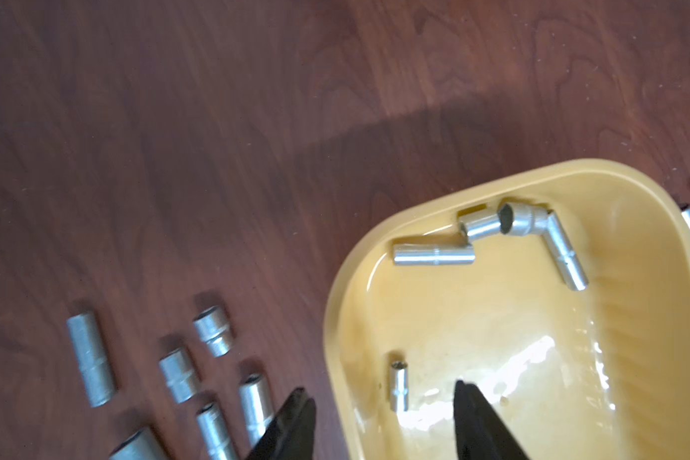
<question>The small socket at (399, 385) closer than 20 centimetres to the fingertips? True or false?</question>
<answer>true</answer>
